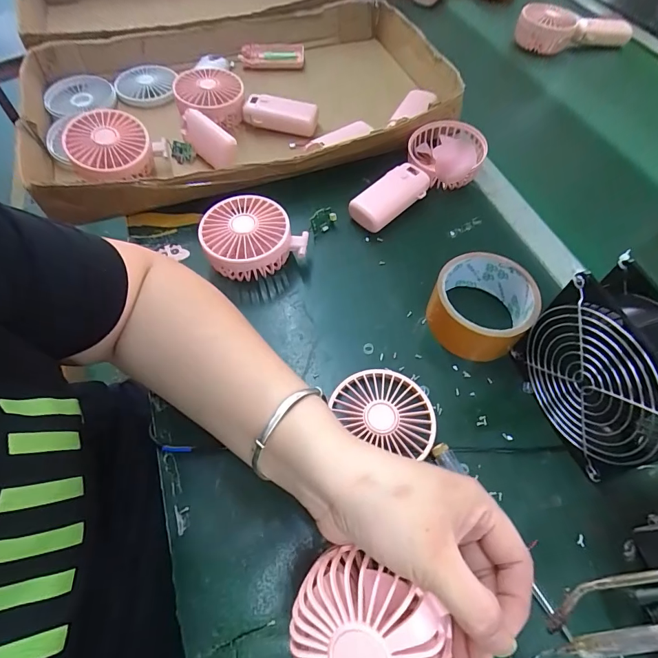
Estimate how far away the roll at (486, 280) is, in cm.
35.7
